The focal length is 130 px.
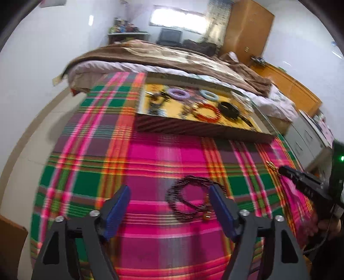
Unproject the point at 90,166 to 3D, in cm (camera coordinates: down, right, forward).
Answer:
(2.1, -10.5, 15.0)

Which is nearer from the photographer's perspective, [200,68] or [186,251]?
[186,251]

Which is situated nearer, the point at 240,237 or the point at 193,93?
the point at 240,237

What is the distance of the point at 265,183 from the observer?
0.618ft

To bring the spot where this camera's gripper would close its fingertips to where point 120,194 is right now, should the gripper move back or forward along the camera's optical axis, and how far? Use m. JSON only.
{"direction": "back", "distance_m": 0.035}

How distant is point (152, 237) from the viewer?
11.3 centimetres

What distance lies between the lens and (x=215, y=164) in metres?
0.195

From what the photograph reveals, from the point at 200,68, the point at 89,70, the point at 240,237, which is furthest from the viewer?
the point at 200,68

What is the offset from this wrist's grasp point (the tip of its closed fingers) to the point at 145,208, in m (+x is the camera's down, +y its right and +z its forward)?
(0.028, -0.027, 0.003)

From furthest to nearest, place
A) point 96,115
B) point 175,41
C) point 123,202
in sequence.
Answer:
point 175,41, point 96,115, point 123,202

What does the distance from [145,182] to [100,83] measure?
1.077 ft

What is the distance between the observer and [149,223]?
4.83 inches

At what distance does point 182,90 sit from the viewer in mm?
320

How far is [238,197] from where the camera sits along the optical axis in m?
0.162

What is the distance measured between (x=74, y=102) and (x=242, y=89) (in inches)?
60.21

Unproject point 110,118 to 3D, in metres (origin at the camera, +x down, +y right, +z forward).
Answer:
(-0.057, -0.109, 0.217)

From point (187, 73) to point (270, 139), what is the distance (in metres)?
0.602

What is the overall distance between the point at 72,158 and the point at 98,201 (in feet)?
0.256

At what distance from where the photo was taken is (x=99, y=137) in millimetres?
184

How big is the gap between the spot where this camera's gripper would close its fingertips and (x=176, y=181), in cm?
3.4

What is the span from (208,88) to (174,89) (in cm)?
13.6

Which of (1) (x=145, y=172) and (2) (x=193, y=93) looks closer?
(1) (x=145, y=172)

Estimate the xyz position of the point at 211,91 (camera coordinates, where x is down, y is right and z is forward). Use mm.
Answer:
(-191, 134, 388)

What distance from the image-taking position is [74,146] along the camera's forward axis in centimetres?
16.3

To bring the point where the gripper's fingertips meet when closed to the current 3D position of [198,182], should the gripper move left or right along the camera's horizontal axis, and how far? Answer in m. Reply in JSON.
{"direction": "right", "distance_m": 0.037}

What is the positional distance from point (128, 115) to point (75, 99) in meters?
1.364

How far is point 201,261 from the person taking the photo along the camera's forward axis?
10.1cm
